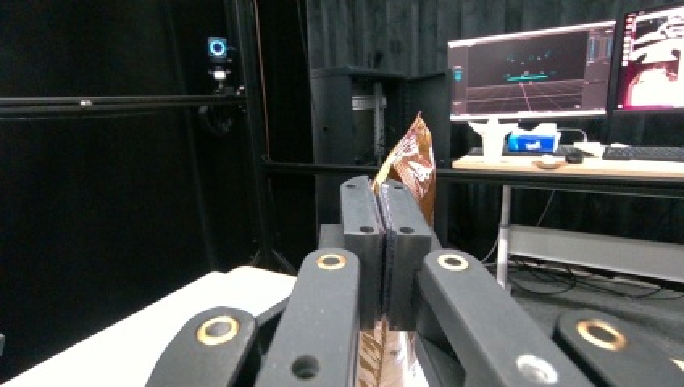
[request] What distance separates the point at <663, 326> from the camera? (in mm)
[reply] about 1430 mm
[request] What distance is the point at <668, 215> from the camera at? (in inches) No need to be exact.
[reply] about 55 in
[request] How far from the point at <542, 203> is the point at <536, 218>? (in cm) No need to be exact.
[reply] about 8 cm
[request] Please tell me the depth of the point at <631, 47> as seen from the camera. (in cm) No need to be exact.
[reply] about 120 cm
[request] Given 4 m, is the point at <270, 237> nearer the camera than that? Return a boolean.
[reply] true
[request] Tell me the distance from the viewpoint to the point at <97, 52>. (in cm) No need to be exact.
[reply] about 111 cm
